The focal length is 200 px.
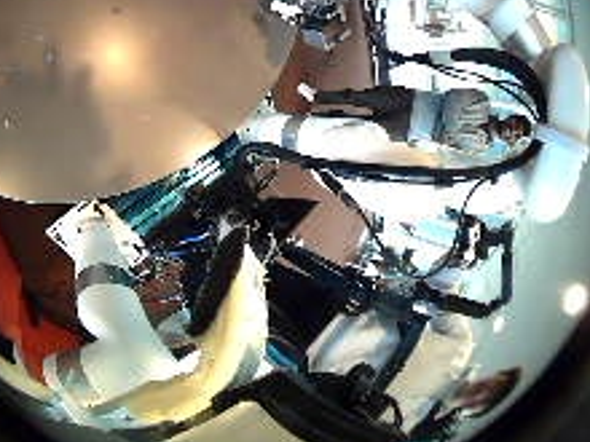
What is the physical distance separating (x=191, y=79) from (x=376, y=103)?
1263mm

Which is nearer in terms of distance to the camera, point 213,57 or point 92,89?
point 92,89

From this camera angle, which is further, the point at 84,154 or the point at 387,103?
the point at 387,103

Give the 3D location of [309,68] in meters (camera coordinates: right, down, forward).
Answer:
(0.179, -1.291, 1.430)

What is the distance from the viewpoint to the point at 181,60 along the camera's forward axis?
0.675 ft

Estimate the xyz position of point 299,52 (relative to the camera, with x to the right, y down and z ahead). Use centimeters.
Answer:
(8.4, -132.3, 125.2)

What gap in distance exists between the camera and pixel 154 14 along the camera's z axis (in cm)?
13.4

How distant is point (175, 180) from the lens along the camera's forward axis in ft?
1.237

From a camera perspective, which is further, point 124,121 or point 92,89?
point 124,121

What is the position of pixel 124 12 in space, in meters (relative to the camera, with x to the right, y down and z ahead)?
(-0.227, -0.249, 0.103)

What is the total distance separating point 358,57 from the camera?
200.1 cm

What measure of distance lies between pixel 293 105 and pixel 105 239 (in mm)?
1598

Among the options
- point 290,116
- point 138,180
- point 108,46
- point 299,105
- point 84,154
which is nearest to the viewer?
point 108,46

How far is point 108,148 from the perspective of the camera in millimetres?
202

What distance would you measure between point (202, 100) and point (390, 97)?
1224 millimetres

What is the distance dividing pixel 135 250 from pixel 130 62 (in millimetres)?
374

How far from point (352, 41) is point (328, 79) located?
31.54 inches

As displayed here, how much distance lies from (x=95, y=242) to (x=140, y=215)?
0.117 metres

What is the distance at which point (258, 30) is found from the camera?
0.267 metres

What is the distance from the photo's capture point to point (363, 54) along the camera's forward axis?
2.089 metres

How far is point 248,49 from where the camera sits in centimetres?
27.6

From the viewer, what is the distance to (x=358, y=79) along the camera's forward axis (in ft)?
7.129

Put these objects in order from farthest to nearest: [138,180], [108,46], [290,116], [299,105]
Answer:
[299,105], [290,116], [138,180], [108,46]
